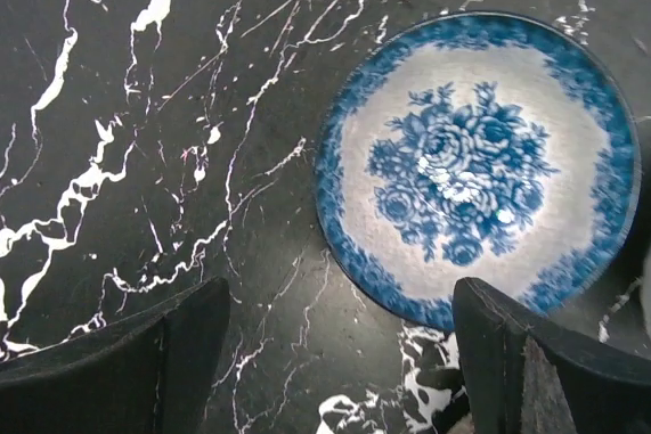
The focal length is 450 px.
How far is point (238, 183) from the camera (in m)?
0.234
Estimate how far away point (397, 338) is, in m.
0.239
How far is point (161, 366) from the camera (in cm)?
9.6
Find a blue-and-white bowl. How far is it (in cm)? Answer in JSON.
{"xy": [480, 150], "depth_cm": 20.6}
